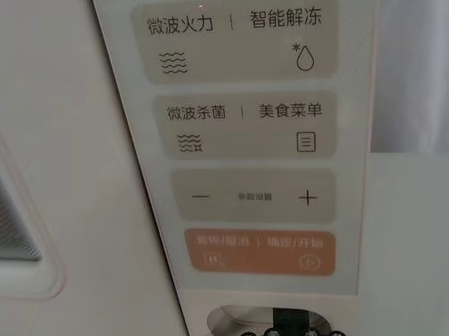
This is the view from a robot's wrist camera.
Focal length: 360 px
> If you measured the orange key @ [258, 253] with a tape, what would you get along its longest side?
5.8 centimetres
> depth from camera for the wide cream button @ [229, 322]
16.6 centimetres
